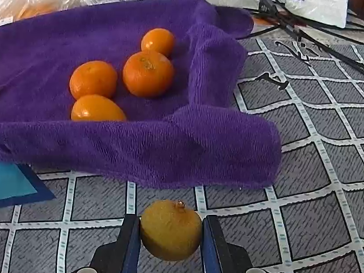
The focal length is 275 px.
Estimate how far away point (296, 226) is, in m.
0.14
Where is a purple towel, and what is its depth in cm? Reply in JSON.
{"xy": [77, 50], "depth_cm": 28.7}
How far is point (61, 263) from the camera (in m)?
0.14
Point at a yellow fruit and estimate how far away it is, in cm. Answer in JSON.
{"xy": [171, 235], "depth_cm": 10.5}
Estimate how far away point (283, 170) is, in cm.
16.5
